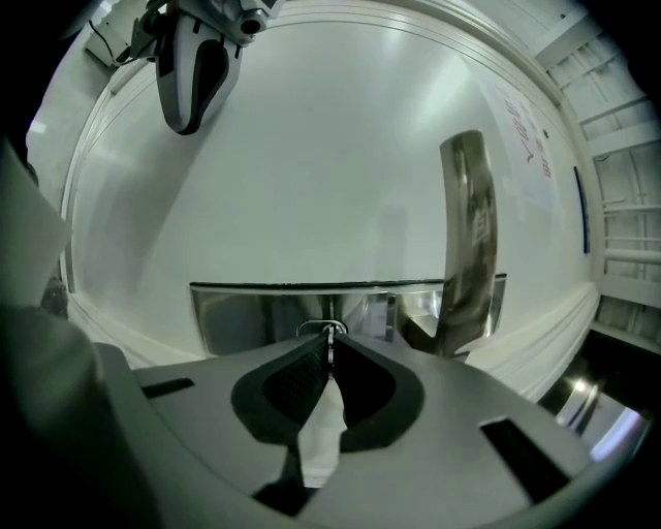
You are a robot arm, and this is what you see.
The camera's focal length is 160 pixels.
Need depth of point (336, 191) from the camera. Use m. It's 0.121 meters away.
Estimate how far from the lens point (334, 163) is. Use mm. The depth is 120 millimeters.
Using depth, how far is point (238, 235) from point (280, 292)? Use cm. I'd say 6.3 centimeters.
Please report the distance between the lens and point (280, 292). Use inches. Somewhere near 4.7 inches.
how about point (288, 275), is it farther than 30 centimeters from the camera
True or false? false
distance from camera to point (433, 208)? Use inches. I'd estimate 4.8 inches.
